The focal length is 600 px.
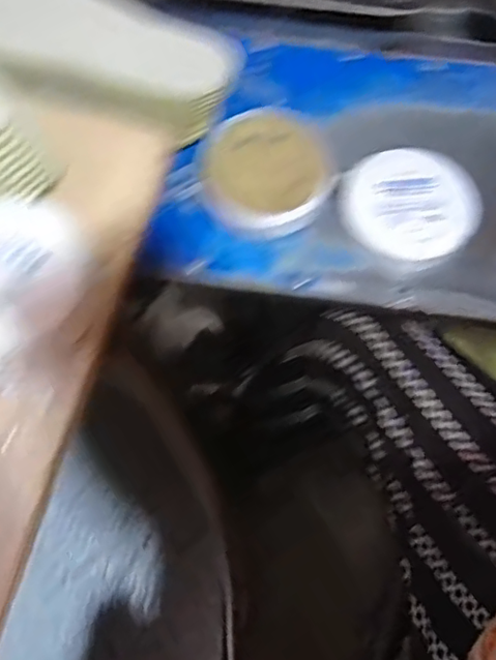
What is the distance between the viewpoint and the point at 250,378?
38.27 inches

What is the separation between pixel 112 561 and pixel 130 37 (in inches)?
25.73

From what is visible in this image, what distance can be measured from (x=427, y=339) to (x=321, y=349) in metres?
0.100

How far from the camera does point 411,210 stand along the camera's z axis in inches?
18.72

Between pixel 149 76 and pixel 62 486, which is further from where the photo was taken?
pixel 62 486

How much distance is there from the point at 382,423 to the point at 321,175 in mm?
217

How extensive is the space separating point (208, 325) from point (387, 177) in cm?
62.9

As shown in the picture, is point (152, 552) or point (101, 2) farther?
point (152, 552)

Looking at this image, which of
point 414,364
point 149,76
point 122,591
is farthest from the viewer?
point 122,591

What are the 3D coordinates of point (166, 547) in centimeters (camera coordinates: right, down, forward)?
(-10.3, 27.4, 77.2)

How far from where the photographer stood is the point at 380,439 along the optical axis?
20.49 inches

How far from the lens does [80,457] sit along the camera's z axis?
83.9 centimetres

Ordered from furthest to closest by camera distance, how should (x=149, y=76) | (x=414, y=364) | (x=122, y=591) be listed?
(x=122, y=591), (x=414, y=364), (x=149, y=76)

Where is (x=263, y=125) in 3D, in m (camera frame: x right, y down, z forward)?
(0.012, -0.159, 0.464)

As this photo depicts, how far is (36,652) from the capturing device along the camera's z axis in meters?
0.780

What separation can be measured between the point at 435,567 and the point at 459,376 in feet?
0.497

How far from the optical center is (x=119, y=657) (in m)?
0.741

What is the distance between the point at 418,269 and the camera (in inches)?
18.42

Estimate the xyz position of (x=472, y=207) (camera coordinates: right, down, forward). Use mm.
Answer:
(181, -99, 482)

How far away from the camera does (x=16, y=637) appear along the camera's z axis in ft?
2.546

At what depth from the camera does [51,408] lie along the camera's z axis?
411mm

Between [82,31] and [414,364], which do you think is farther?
[414,364]

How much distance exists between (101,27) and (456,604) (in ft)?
1.675
